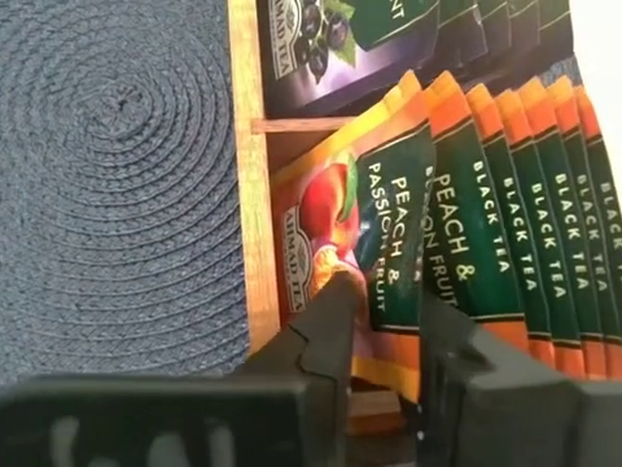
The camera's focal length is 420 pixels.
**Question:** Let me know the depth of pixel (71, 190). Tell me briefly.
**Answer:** About 15.4 cm.

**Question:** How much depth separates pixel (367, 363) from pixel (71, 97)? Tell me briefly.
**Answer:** by 6.9 cm

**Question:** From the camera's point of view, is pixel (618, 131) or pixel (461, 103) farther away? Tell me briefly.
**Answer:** Pixel (618, 131) is more distant.

